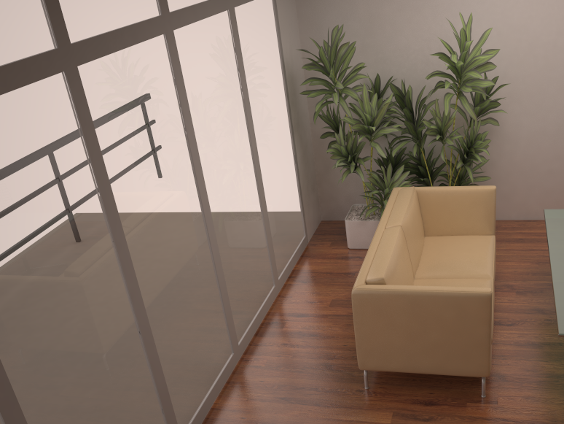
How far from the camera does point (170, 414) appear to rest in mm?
3823

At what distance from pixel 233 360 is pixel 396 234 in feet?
4.99

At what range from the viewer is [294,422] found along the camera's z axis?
411 cm

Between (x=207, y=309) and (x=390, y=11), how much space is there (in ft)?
11.1

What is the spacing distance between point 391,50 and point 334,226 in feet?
6.17

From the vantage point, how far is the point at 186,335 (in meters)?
4.05

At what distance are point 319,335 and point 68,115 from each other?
275 centimetres

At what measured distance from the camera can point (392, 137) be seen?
653 cm

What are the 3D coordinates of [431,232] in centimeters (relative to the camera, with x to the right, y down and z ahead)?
(129, 18, 550)

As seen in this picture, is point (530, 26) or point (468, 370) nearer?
point (468, 370)

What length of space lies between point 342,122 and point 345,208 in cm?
94

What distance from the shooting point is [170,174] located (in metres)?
3.91

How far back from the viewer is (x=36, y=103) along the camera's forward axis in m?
2.84

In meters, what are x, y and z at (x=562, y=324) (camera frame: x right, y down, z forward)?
(1.69, 0.67, 3.76)

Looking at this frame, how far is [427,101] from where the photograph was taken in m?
6.28

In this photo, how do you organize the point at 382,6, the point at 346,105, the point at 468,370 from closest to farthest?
the point at 468,370 → the point at 346,105 → the point at 382,6

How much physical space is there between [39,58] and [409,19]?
4024mm

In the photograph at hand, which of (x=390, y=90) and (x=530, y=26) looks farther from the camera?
(x=390, y=90)

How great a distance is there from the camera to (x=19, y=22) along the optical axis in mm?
2764

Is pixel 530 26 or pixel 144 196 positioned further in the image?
pixel 530 26

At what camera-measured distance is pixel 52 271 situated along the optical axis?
9.45 feet

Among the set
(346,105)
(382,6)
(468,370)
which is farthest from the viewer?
(382,6)

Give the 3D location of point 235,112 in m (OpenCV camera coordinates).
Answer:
(-0.34, -0.72, 4.86)
